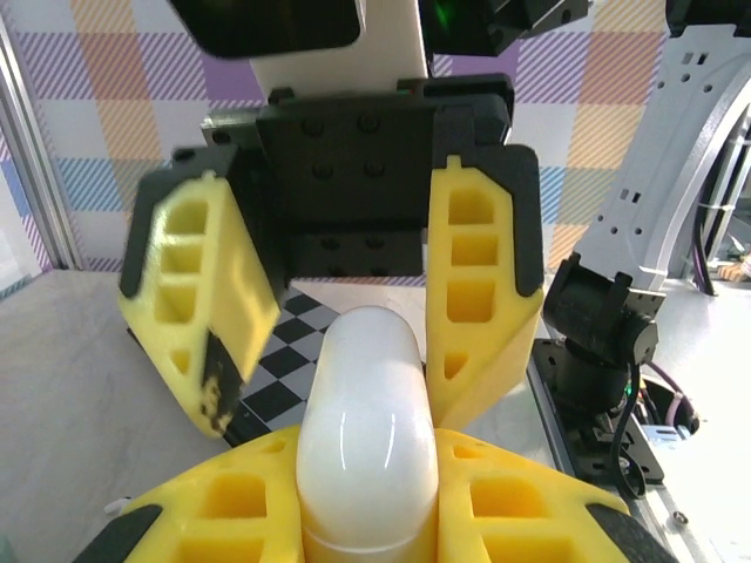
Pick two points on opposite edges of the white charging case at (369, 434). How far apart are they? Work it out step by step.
Physical span: about 2.0 cm
Opposite edges: (299, 434), (434, 434)
Span in pixels = 434 - 299 = 135 px
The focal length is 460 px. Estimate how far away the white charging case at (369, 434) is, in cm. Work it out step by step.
Distance from the camera = focal length * physical span / span in pixels = 460 * 2.0 / 135 = 6.8 cm
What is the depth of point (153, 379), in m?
0.497
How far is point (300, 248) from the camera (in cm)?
16.5
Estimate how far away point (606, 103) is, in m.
0.628
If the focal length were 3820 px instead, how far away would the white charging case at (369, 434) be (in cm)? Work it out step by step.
Distance from the camera = focal length * physical span / span in pixels = 3820 * 2.0 / 135 = 56.6 cm
